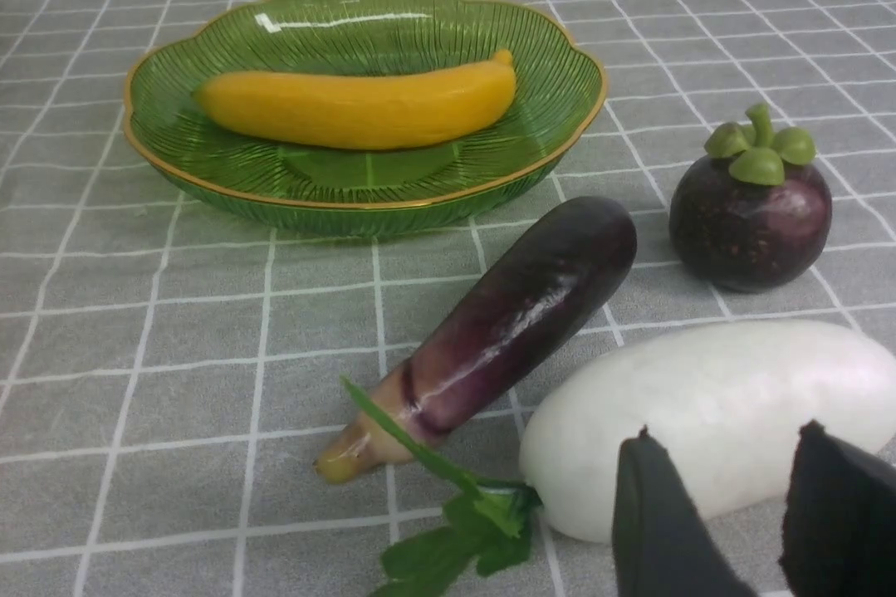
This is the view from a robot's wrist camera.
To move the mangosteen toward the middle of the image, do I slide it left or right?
Left.
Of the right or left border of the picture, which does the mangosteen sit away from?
Left.
